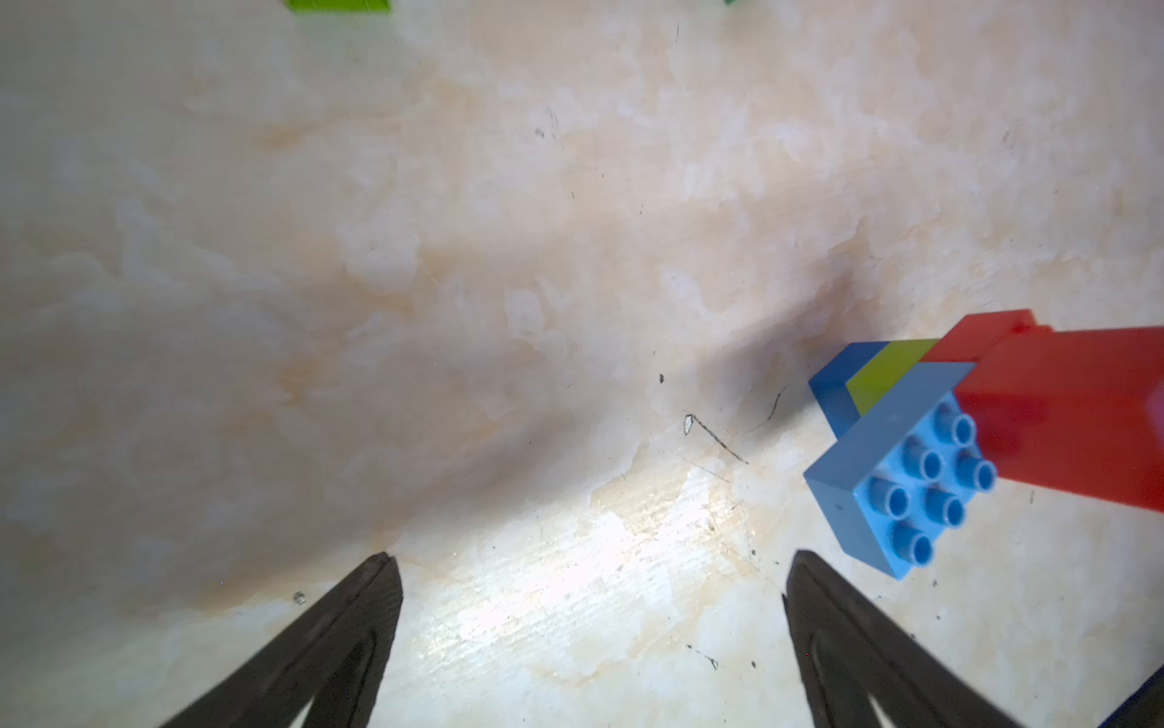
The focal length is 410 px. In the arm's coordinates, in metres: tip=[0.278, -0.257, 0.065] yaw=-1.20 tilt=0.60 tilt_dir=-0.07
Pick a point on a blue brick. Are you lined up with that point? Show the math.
Blue brick: pixel (899, 476)
Spot straight below the gripper: (544, 507)
Offset right in the picture: about 0.096 m
Offset up in the picture: about 0.016 m
Picture right, in the arm's axes = (cos(yaw), sin(yaw)) = (cos(-1.20), sin(-1.20)) = (0.362, -0.932)
Picture up, in the arm's axes = (-sin(yaw), cos(yaw)) = (0.932, 0.362)
Move = offset right * picture right + offset up * picture up = 0.096 * (0.362, -0.932) + 0.016 * (0.932, 0.362) = (0.050, -0.084) m
New position = tip + move = (0.278, -0.257) + (0.050, -0.084) = (0.328, -0.341) m
Distance to move = sqrt(0.050^2 + (-0.084)^2) = 0.098 m
Lined up (within 0.02 m)? 0.098 >= 0.02, so no
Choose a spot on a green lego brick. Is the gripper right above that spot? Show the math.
Green lego brick: pixel (895, 360)
Spot straight below the gripper: (544, 507)
Offset right in the picture: about 0.133 m
Offset up in the picture: about 0.050 m
Picture right, in the arm's axes = (cos(yaw), sin(yaw)) = (cos(-1.20), sin(-1.20)) = (0.362, -0.932)
Picture up, in the arm's axes = (-sin(yaw), cos(yaw)) = (0.932, 0.362)
Move = offset right * picture right + offset up * picture up = 0.133 * (0.362, -0.932) + 0.050 * (0.932, 0.362) = (0.095, -0.106) m
New position = tip + move = (0.278, -0.257) + (0.095, -0.106) = (0.373, -0.363) m
Distance to move = sqrt(0.095^2 + (-0.106)^2) = 0.142 m
Lined up (within 0.02 m)? 0.142 >= 0.02, so no
